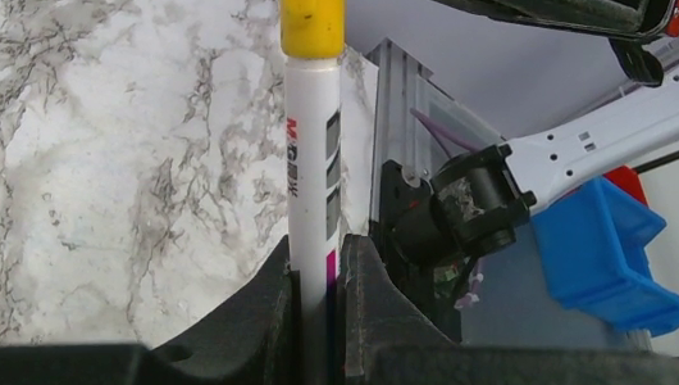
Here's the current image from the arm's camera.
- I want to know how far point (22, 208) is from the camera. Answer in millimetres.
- 352 millimetres
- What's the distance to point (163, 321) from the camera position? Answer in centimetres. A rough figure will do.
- 38 centimetres
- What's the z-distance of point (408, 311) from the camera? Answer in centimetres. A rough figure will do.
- 9 centimetres
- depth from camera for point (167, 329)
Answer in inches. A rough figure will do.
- 15 inches
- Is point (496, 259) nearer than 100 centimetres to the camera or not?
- yes
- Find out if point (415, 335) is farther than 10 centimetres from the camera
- no
